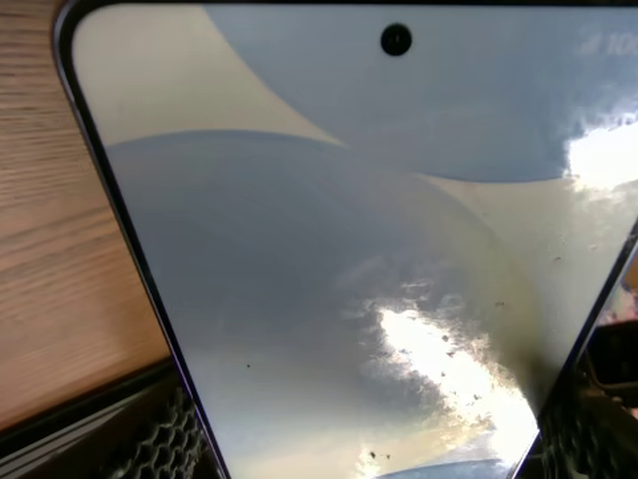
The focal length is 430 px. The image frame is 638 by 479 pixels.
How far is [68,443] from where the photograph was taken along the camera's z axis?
0.333 metres

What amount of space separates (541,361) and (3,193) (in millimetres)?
206

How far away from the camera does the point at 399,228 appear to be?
2.56 inches

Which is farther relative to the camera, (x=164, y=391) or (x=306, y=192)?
(x=164, y=391)

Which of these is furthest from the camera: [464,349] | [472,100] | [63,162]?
[63,162]

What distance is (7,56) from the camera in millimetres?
151

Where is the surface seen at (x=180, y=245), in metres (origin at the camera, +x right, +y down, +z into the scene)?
(-0.021, 0.001, 0.068)

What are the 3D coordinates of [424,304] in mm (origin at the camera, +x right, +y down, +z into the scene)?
(18, 11, 73)

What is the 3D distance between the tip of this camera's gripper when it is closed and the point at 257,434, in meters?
0.023

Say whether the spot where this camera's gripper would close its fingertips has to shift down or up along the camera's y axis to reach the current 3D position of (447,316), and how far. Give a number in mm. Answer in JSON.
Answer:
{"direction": "up", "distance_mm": 20}

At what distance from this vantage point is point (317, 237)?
0.219 ft

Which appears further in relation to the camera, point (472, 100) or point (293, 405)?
point (293, 405)

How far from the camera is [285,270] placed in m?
0.071

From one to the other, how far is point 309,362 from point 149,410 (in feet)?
0.094

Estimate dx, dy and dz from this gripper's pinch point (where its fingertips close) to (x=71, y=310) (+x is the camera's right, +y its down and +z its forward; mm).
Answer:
(-152, 8, 170)

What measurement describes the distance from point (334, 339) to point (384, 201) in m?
0.030

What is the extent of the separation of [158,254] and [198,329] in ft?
0.055

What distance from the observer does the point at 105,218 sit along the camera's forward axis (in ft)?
0.746

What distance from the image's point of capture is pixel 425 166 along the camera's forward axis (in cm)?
5.9

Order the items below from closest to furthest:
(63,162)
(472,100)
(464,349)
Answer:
1. (472,100)
2. (464,349)
3. (63,162)

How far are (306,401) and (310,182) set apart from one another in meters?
0.051

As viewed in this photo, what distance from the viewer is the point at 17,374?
0.280 metres

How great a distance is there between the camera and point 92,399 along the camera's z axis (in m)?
0.343

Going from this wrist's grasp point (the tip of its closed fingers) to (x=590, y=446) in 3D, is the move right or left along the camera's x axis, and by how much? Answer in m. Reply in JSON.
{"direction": "right", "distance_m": 0.044}

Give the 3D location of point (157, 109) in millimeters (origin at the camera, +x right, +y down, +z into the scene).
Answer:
(-20, -16, 56)

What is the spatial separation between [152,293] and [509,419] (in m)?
0.076
